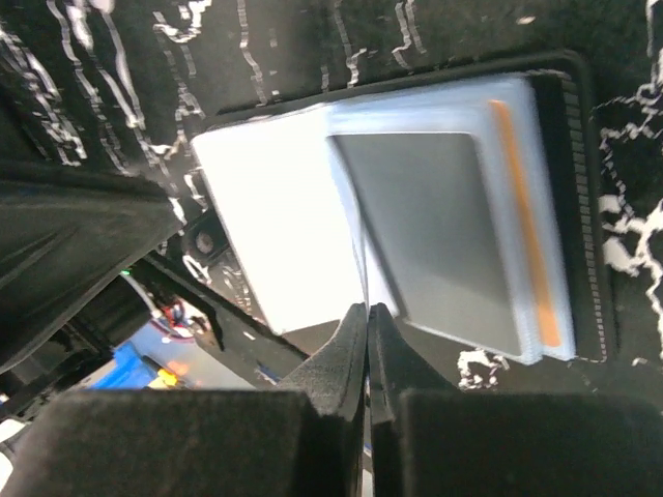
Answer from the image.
Q: How far away from the viewer does the spot at (447, 56) sit? Measure in metres. Answer in a sentence.
A: From where the picture was taken, the spot at (447, 56) is about 0.115 m away.
Q: Compare the depth of the spot at (234, 97) and the spot at (608, 98); which is closer to the camera? Answer in a sentence.
A: Between the spot at (234, 97) and the spot at (608, 98), the one closer to the camera is the spot at (608, 98).
Q: The spot at (521, 63) and the spot at (317, 238): which one is nearer to the camera? Answer in a sentence.
A: Of the spot at (521, 63) and the spot at (317, 238), the one in front from the camera's view is the spot at (521, 63).
Q: So how far away from us is the spot at (206, 222) in this picture? Measure in metres. Answer in a sentence.
A: The spot at (206, 222) lies at roughly 0.279 m from the camera.
Q: What's the depth of the spot at (319, 236) in this frame? Measure in metres. Answer in a sentence.
A: From the look of it, the spot at (319, 236) is 0.183 m from the camera.
Q: need distance the spot at (447, 56) to the spot at (521, 63)
Measure in metres. Answer in a sentence.
A: The spot at (447, 56) and the spot at (521, 63) sit about 0.020 m from each other.
